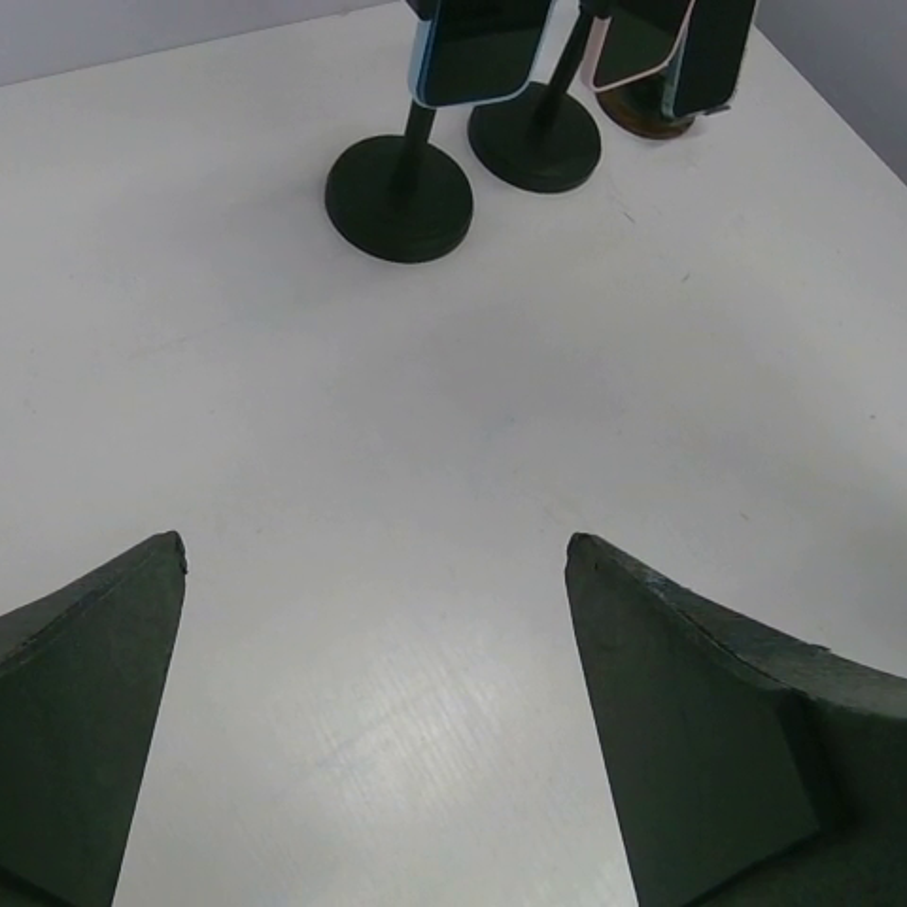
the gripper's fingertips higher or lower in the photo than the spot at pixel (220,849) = higher
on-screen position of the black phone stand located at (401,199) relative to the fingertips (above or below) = above
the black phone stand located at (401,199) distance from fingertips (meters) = 0.443
